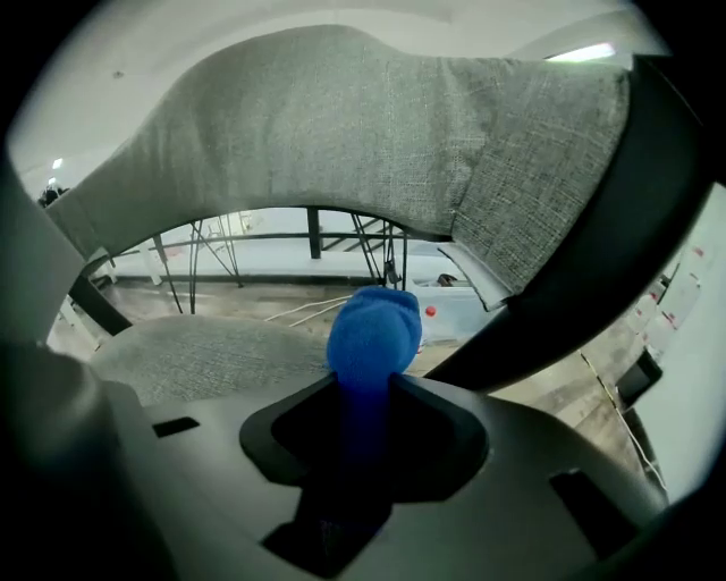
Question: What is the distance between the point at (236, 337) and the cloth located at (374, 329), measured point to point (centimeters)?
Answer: 12.7 cm

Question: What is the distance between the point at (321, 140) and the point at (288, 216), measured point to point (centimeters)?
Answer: 96.8 cm

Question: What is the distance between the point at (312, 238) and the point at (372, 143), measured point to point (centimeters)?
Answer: 88.4 cm

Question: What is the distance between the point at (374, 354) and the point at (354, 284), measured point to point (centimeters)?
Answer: 84.6 cm

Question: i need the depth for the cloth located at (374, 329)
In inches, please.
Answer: 4.4 in

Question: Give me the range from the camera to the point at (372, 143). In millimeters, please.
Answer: 110 mm

